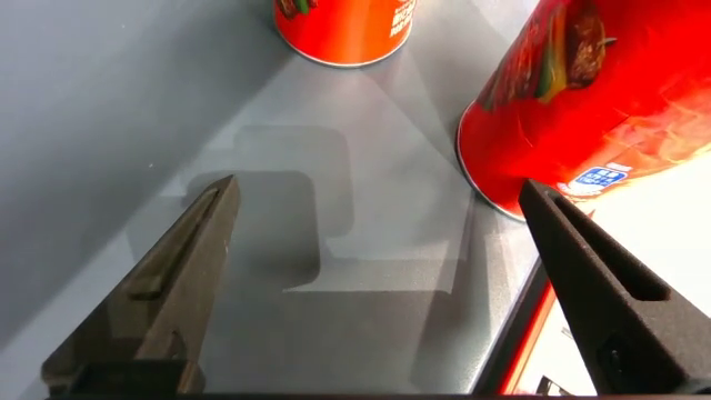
**Question:** Depth of the surface at <453, 63> from the viewer (centimetres)? Digits only.
**Answer:** 17.4

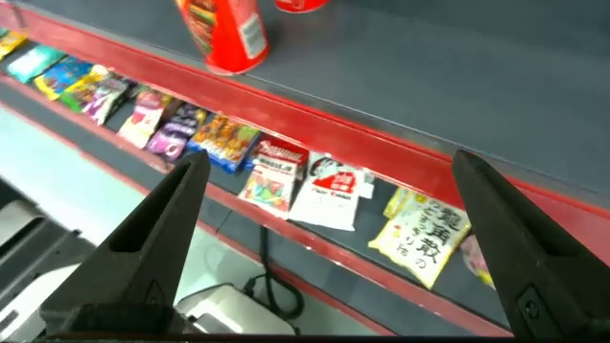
**Question:** Depth of the surface at <86, 208> from the viewer (centimetres)? Digits only.
**Answer:** 136.0

